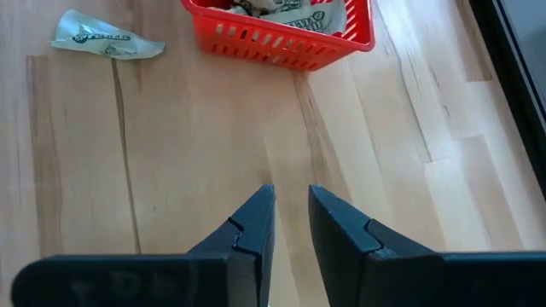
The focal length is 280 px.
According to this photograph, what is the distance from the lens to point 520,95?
0.280 metres

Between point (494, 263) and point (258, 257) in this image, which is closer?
point (494, 263)

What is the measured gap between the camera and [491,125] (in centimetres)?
26.9

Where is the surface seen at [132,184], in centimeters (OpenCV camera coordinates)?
(-8.0, 1.9, 16.1)

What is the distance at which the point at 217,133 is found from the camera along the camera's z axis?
0.601 feet

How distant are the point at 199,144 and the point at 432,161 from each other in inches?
7.57

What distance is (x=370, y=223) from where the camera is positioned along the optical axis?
0.241ft

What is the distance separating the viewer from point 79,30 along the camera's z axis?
0.550 ft

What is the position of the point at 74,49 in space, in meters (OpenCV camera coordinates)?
(-0.115, -0.061, 0.161)

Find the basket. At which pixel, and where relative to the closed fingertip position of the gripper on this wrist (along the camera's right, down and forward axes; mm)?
[281, 38], offset (-4, -85, 53)

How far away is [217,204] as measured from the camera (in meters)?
0.173

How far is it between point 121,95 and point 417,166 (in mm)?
226

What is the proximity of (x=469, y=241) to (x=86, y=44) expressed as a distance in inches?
12.30

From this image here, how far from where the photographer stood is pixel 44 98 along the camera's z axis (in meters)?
0.156

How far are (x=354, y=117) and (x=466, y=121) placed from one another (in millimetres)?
123

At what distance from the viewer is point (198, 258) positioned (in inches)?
1.34

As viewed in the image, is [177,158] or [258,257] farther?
[177,158]
